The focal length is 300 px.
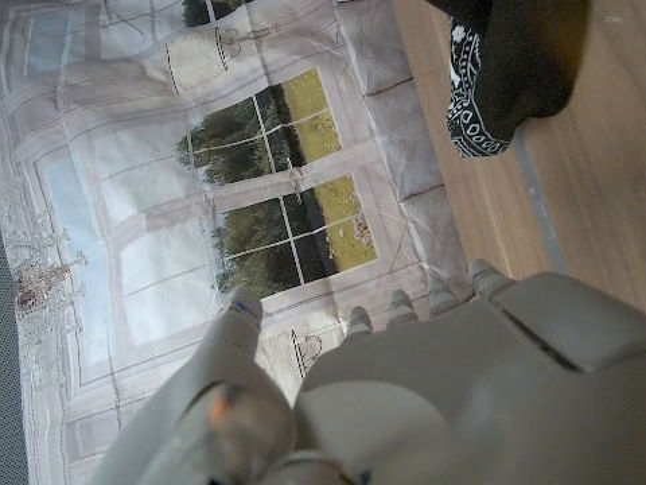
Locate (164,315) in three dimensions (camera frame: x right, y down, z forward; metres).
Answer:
(-0.243, 0.106, 0.500)

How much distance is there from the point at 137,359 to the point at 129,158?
311 millimetres

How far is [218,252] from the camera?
0.503 m

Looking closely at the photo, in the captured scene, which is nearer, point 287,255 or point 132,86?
point 287,255

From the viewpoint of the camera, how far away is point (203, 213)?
521 millimetres

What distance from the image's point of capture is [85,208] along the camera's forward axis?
0.587m

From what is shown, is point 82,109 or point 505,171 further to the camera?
point 82,109

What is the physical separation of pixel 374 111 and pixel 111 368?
23.35 inches

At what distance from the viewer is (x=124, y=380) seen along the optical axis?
1.706 ft

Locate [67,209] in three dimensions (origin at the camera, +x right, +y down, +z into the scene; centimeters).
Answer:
(-45.4, -5.4, 60.4)

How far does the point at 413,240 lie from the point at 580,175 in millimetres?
318

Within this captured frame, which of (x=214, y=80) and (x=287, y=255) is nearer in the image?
(x=287, y=255)

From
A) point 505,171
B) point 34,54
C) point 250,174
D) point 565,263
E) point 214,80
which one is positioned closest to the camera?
point 565,263

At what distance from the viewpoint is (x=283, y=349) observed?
1.527ft

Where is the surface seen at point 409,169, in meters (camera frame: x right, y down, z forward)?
(0.149, -0.114, 0.495)

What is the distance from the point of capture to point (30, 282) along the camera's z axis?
25.38 inches

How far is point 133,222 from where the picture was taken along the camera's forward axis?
21.09 inches

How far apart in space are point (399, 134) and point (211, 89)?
0.363 metres

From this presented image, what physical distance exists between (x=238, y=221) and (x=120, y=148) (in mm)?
250

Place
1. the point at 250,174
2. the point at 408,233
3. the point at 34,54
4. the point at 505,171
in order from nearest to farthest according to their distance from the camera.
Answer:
the point at 505,171 < the point at 408,233 < the point at 250,174 < the point at 34,54

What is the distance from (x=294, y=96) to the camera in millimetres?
561

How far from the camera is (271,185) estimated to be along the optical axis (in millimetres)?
532

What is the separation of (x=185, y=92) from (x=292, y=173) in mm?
270
